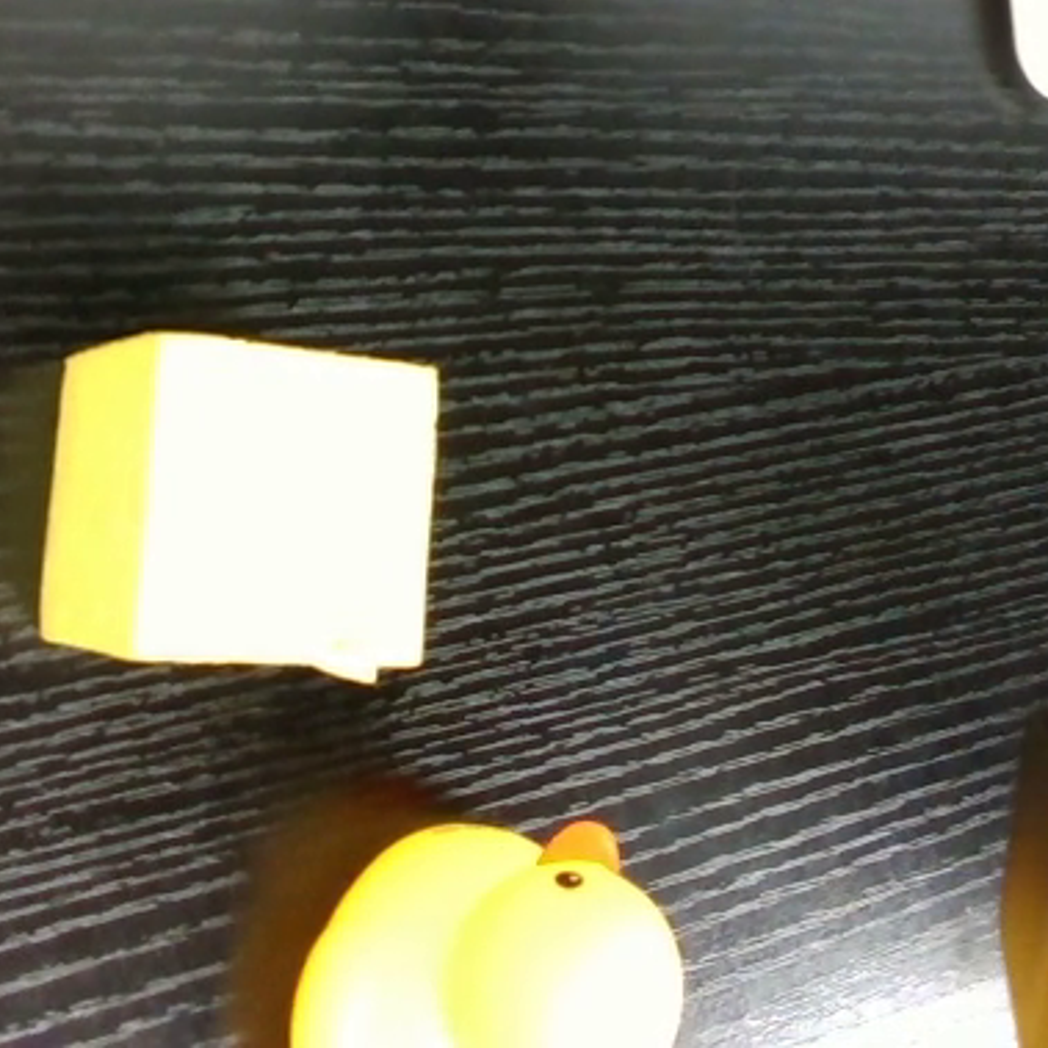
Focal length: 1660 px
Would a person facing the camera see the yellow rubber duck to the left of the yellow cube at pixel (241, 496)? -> yes
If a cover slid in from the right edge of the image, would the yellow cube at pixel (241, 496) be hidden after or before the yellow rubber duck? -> after
